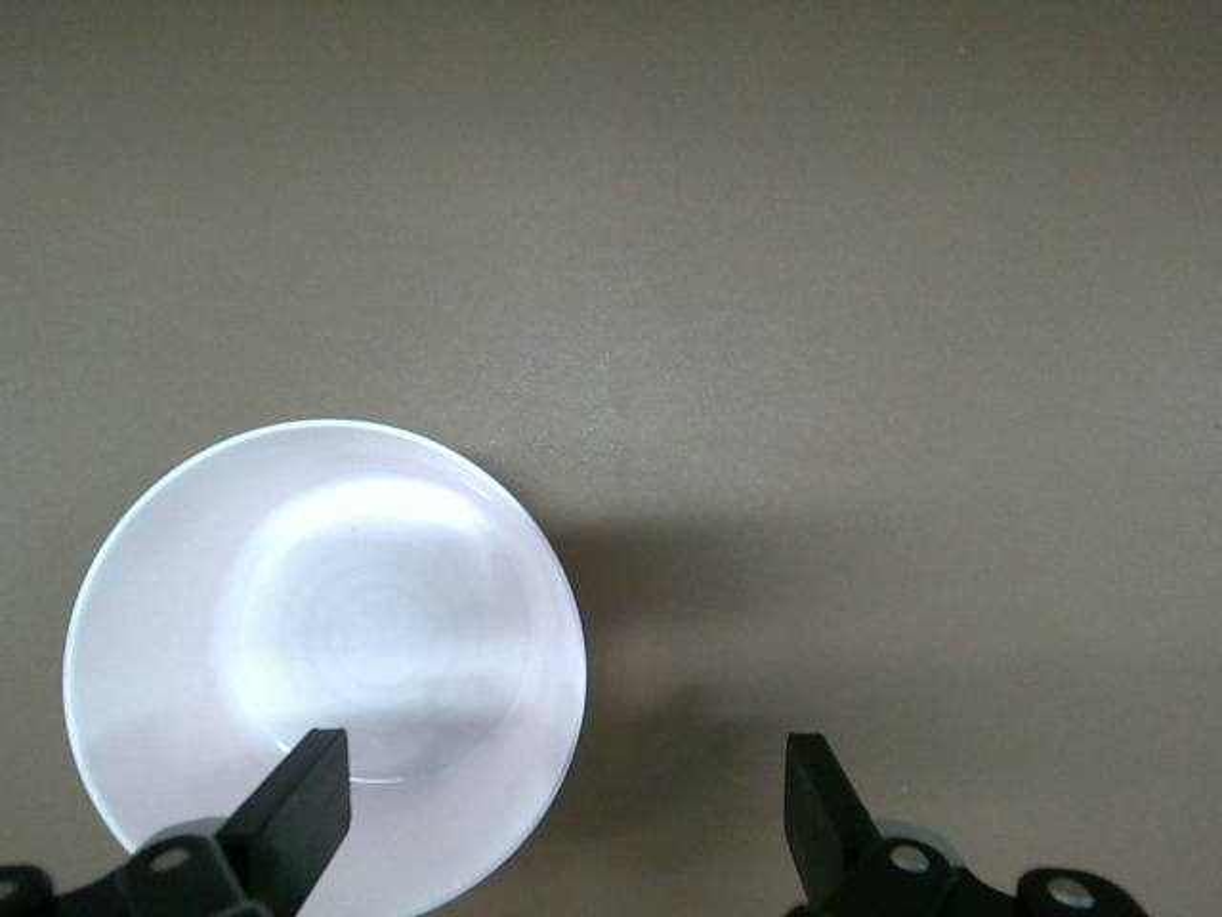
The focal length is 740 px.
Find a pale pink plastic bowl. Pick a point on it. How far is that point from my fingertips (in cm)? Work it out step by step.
Where the fingertips would meet: at (570, 746), depth ≈ 16.4 cm
Pale pink plastic bowl: at (327, 660), depth ≈ 21.4 cm
Ahead = object depth − fingertip depth = 21.4 − 16.4 = 5.0 cm
Right of the fingertips ≈ -7.4 cm
Down from the fingertips ≈ -0.6 cm
Distance = √(ahead² + right² + down²) = √(5.0² + (-7.4)² + (-0.6)²) = 9.0 cm
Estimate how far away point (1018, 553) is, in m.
0.23
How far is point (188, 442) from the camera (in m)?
0.21
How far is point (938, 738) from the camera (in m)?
0.22
